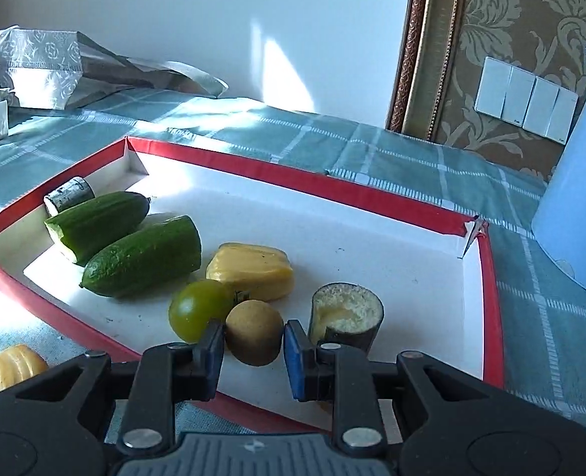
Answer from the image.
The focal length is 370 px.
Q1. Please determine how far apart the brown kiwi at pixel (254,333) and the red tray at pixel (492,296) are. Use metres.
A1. About 0.147 m apart.

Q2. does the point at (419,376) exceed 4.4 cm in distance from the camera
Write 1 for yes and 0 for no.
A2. 1

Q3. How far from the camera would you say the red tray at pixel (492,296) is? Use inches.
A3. About 7.8 in from the camera.

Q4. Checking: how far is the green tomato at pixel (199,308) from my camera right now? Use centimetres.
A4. 17.0 cm or so.

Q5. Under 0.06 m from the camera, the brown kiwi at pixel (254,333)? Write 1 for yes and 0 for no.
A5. 0

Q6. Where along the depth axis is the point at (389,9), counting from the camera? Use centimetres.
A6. That's 51.7 cm.

